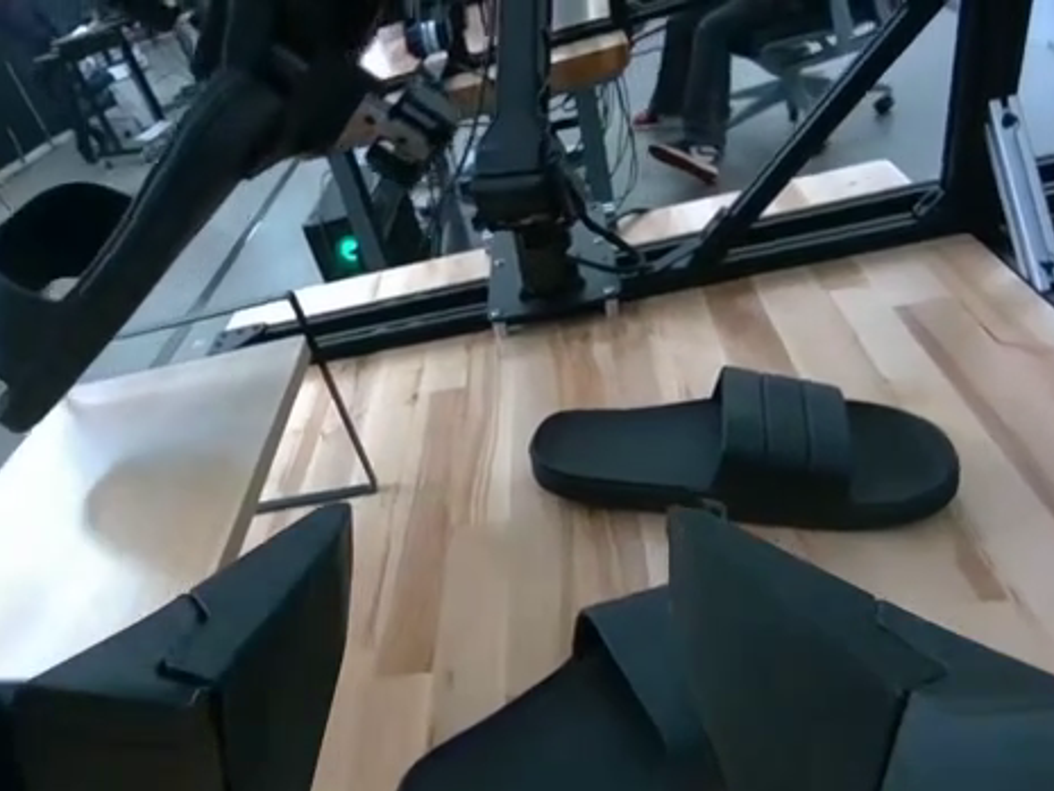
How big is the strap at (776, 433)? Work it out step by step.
Real span ≈ 7.3 cm
Endpoints: (724, 435), (849, 432)
Span in pixels = √((849 - 724)² + (435 - 432)²) = 125 px
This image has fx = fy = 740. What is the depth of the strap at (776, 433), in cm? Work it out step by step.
Distance from the camera = focal length · real span / span in pixels = 740 · 7.3 / 125 = 43.2 cm
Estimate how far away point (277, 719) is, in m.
0.07
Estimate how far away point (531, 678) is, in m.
0.43
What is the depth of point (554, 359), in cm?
68.4
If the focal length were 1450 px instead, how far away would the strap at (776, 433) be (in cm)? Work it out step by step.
Distance from the camera = focal length · real span / span in pixels = 1450 · 7.3 / 125 = 84.7 cm
